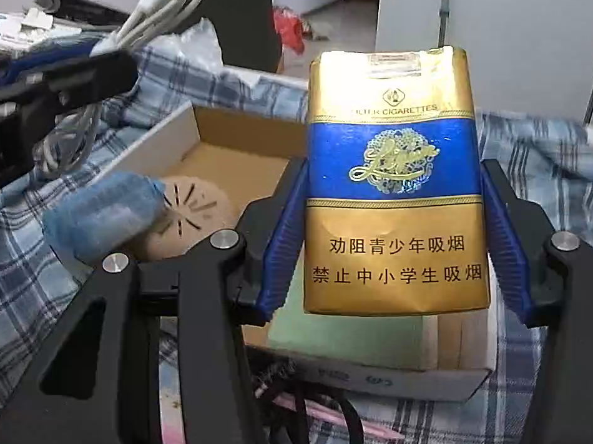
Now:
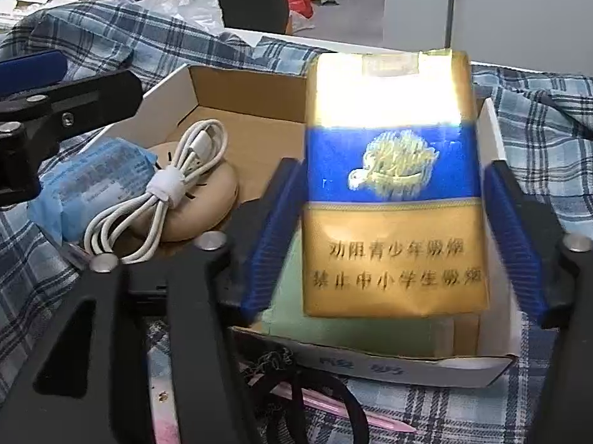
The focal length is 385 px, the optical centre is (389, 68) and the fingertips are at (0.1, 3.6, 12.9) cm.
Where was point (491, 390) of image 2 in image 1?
[472, 404]
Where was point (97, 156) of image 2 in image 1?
[107, 182]
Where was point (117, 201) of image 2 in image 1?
[127, 224]
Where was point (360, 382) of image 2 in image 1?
[354, 395]
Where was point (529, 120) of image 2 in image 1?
[510, 162]
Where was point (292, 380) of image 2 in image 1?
[294, 390]
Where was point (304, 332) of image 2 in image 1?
[306, 342]
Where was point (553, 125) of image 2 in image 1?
[534, 167]
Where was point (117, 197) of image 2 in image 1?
[127, 220]
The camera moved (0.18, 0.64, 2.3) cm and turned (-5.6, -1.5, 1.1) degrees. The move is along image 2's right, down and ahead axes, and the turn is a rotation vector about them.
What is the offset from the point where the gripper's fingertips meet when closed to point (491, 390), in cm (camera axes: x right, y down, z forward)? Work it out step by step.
Match in image 1: (472, 404)
Lens distortion: too large to triangulate
Depth by eye ≈ 11.8 cm
Right of the camera ≈ 4.4 cm
Down from the camera ≈ 14.0 cm
Offset = (right, down, depth) − fingertips = (4.4, 14.0, 11.8) − (0.1, 3.6, 12.9) = (4.3, 10.4, -1.1) cm
Between the fingers? no
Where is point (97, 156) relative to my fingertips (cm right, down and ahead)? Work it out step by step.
Match in image 1: (107, 182)
Lens distortion: too large to triangulate
Depth by eye ≈ 15.6 cm
Right of the camera ≈ -15.5 cm
Down from the camera ≈ 4.7 cm
Offset = (right, down, depth) − fingertips = (-15.5, 4.7, 15.6) − (0.1, 3.6, 12.9) = (-15.6, 1.1, 2.7) cm
Between the fingers? no
